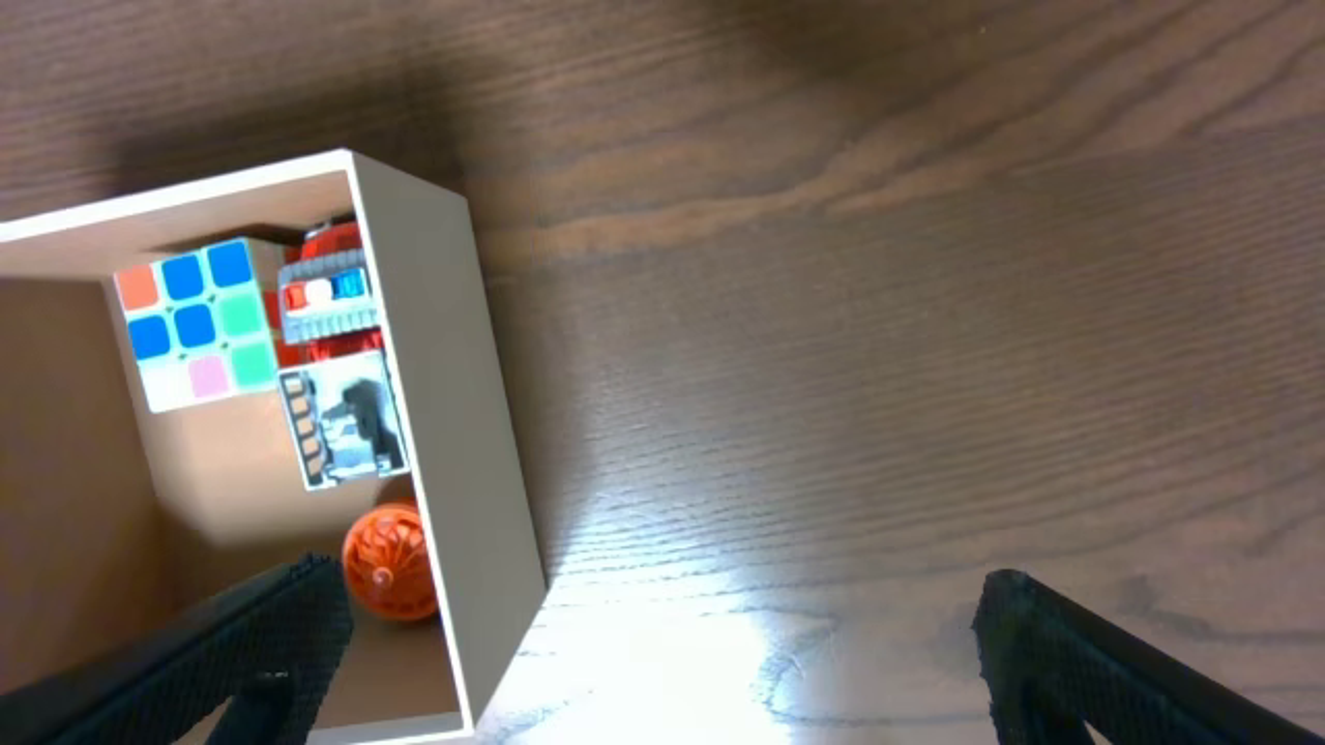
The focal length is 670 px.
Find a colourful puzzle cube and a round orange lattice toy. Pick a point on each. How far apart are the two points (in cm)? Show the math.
Colourful puzzle cube: pixel (191, 296), depth ≈ 25.1 cm
Round orange lattice toy: pixel (384, 555), depth ≈ 27.9 cm
Difference across the image ≈ 12.2 cm
Depth difference = 27.9 - 25.1 = 2.8 cm
Distance = √(difference across the image² + depth difference²) = √(12.2² + 2.8²) = 12.5 cm
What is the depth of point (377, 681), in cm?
26.3
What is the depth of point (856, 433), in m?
0.293
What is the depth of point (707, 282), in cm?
29.2
